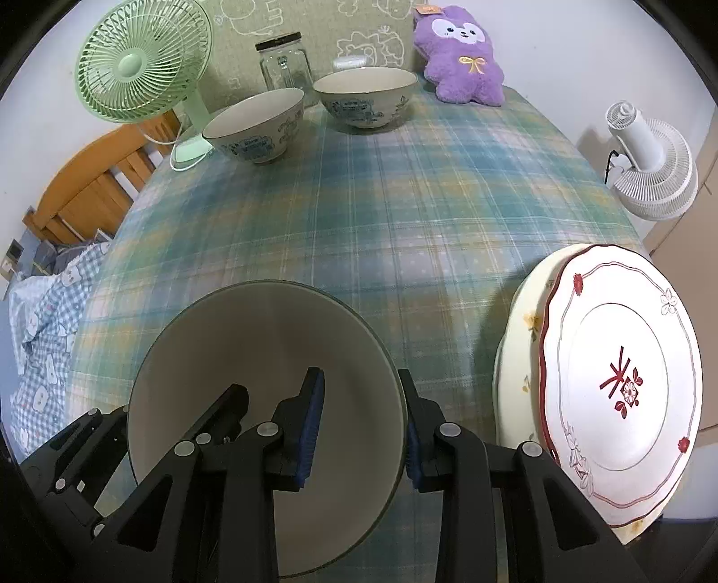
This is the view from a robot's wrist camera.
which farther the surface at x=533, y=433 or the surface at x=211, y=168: surface at x=211, y=168
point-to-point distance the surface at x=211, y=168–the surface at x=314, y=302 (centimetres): 33.4
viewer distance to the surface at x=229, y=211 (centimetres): 26.0
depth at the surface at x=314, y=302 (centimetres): 11.7
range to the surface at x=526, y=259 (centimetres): 19.1
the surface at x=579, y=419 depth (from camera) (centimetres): 11.1
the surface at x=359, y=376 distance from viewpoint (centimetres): 10.8
